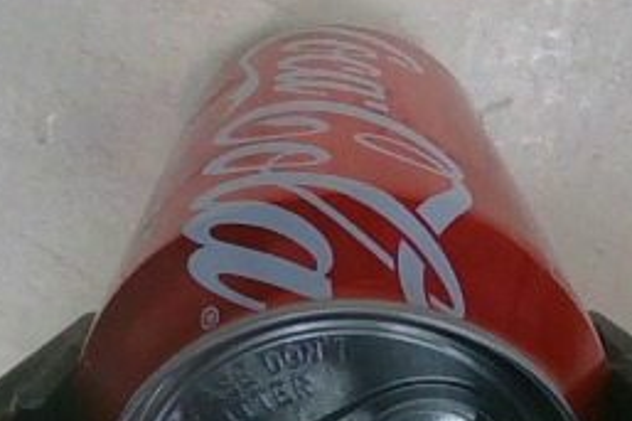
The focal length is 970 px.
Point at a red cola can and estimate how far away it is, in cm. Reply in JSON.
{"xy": [345, 360], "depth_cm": 9.5}
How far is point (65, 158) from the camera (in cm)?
20.2
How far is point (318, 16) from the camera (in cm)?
19.7
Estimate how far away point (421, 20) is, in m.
0.200
